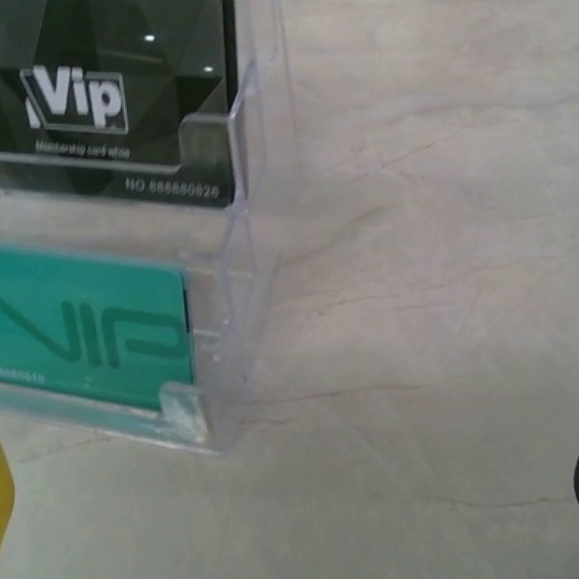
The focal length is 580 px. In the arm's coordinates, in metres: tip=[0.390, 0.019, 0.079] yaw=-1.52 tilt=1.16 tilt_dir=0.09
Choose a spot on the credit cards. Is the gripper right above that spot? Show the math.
Credit cards: at (68, 86)
Going straight down, the gripper lands at: (322, 560)
Offset right in the image ≈ -0.058 m
Offset up in the image ≈ 0.096 m
Image right, in the arm's axes = (cos(yaw), sin(yaw)) = (cos(-1.52), sin(-1.52)) = (0.051, -0.999)
Image up, in the arm's axes = (-sin(yaw), cos(yaw)) = (0.999, 0.051)
Move = offset right * image right + offset up * image up = -0.058 * (0.051, -0.999) + 0.096 * (0.999, 0.051) = (0.093, 0.063) m
New position = tip + move = (0.390, 0.019) + (0.093, 0.063) = (0.483, 0.082) m
Distance to move = sqrt(0.093^2 + 0.063^2) = 0.112 m
Lined up (within 0.02 m)? 0.112 >= 0.02, so no
